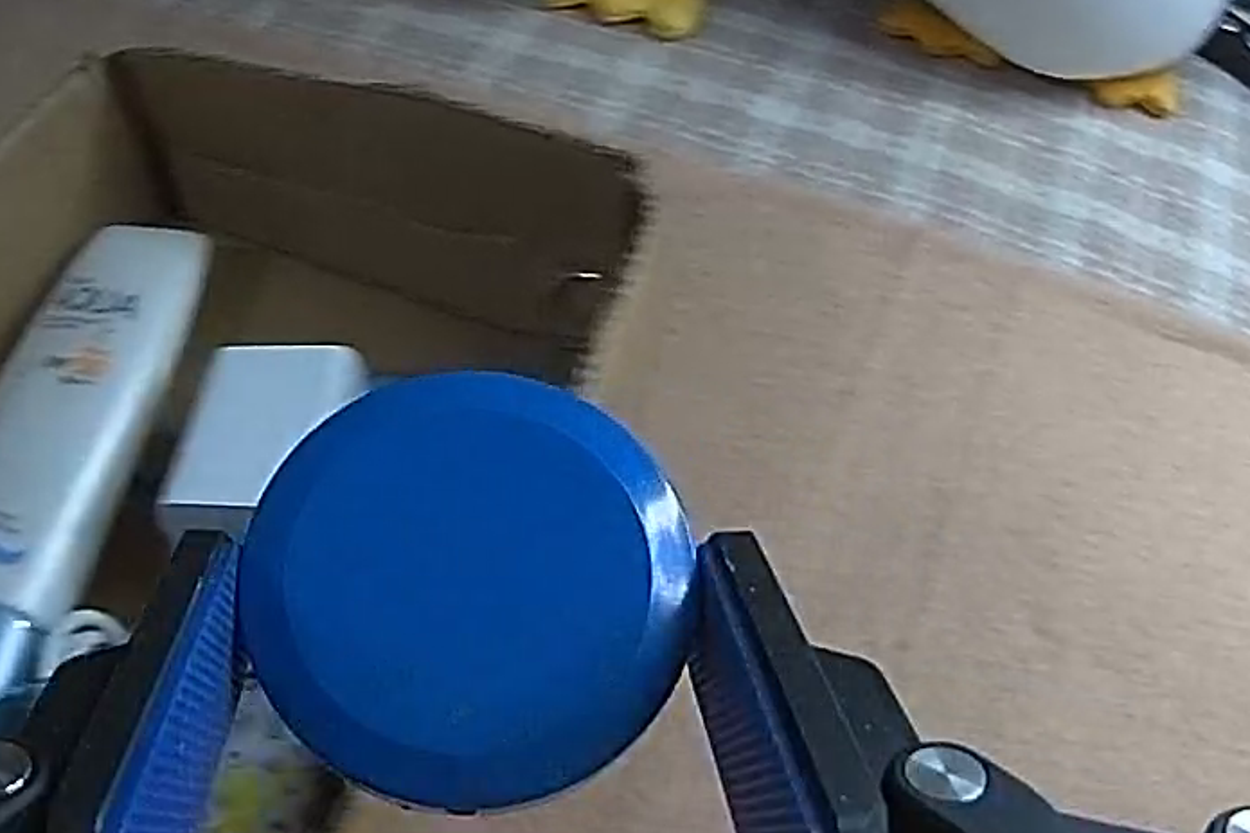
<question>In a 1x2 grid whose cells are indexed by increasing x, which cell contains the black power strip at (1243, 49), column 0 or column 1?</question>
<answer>Column 1.</answer>
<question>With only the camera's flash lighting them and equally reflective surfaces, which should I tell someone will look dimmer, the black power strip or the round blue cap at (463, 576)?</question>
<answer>The black power strip.</answer>
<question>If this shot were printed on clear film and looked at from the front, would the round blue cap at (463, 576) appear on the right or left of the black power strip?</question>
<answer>Left.</answer>
